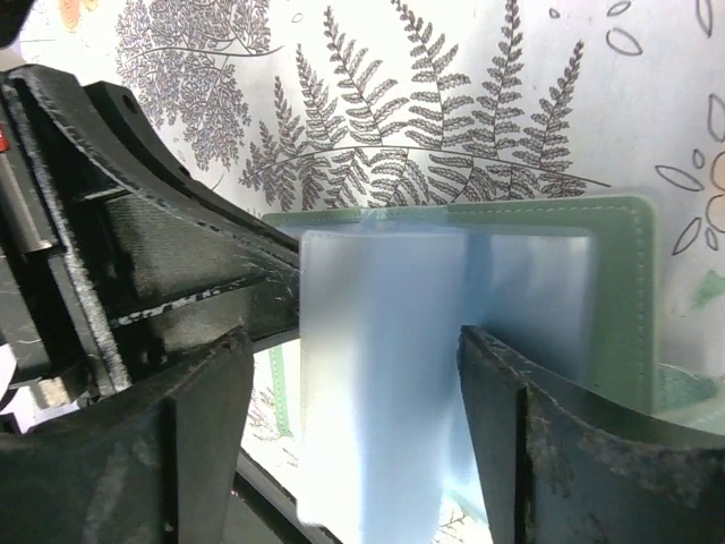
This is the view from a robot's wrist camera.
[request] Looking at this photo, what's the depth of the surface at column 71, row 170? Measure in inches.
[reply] 5.7
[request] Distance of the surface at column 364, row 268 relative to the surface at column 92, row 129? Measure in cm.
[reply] 9.1
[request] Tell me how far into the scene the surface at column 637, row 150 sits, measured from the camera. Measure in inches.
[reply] 4.8
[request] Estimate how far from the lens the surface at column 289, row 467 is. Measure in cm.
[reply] 24.8
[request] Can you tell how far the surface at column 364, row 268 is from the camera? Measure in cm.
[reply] 12.4
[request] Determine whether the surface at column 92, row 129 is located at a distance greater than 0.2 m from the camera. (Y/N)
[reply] N
